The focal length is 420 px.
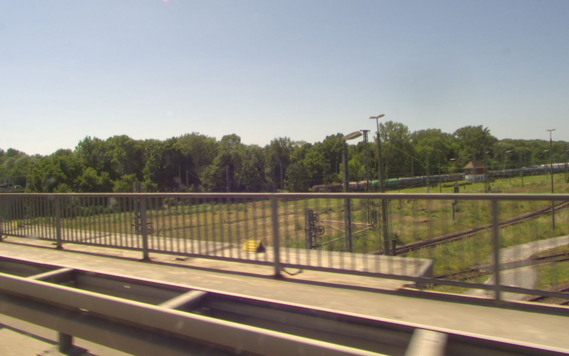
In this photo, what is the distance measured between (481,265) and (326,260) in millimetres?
14346

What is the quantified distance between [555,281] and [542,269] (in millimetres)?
3869

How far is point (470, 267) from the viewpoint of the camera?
40.5 m

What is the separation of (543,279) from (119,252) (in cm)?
3738

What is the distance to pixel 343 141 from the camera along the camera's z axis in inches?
609

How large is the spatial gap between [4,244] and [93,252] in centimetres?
268

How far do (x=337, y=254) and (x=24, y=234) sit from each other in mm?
41748

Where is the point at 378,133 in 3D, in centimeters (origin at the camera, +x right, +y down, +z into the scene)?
(612, -286, 2831)

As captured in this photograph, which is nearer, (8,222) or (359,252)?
(8,222)

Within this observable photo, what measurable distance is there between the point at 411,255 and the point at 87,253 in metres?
38.1

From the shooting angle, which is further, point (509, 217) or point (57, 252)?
point (509, 217)

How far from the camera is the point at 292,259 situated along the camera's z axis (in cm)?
4413

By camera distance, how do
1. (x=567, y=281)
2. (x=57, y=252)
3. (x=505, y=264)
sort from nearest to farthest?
(x=57, y=252) → (x=567, y=281) → (x=505, y=264)

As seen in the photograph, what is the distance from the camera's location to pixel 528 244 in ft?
169

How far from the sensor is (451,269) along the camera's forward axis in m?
39.7

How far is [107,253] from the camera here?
23.4 ft

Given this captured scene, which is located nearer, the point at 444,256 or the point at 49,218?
the point at 49,218

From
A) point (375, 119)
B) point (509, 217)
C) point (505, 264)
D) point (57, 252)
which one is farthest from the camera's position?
point (509, 217)

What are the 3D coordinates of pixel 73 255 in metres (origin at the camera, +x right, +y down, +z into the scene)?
(-3.70, 1.30, 6.95)

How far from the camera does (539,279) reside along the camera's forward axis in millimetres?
35733

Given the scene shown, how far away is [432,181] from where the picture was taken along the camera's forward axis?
175 feet

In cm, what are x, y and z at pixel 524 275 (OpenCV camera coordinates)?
(1986, 784, 3719)

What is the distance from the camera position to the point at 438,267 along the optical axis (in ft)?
132
